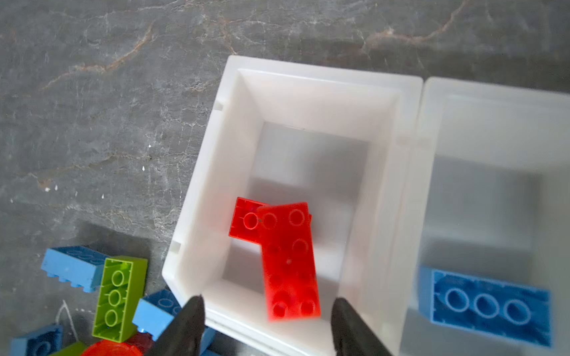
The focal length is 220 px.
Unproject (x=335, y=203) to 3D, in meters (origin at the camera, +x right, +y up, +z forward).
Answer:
(0.043, -0.021, 0.198)

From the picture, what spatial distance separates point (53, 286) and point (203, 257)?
0.219m

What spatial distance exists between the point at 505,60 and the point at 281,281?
248mm

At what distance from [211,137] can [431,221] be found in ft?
0.576

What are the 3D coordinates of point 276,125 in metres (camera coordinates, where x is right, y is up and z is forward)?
(-0.010, 0.048, 0.219)

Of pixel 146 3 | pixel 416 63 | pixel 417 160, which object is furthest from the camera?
pixel 146 3

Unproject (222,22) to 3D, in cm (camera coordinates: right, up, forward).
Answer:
(-7.4, 16.9, 25.4)

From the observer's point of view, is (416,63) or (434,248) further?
(416,63)

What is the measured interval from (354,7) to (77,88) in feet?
1.140

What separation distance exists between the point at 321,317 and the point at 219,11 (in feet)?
1.041

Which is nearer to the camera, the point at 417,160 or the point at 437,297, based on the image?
the point at 417,160

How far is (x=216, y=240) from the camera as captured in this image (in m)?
0.172

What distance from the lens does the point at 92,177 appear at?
246mm

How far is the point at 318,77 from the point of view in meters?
0.140

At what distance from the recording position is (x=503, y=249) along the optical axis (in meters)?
0.173

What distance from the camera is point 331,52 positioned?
22.6cm

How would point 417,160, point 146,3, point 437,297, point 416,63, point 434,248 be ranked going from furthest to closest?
1. point 146,3
2. point 416,63
3. point 434,248
4. point 437,297
5. point 417,160

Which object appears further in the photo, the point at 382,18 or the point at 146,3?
the point at 146,3

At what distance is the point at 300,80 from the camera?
0.475 feet

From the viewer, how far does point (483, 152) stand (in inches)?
6.61

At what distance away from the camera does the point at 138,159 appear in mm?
240

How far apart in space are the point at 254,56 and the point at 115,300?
0.265m

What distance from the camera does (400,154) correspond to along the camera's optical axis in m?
0.122
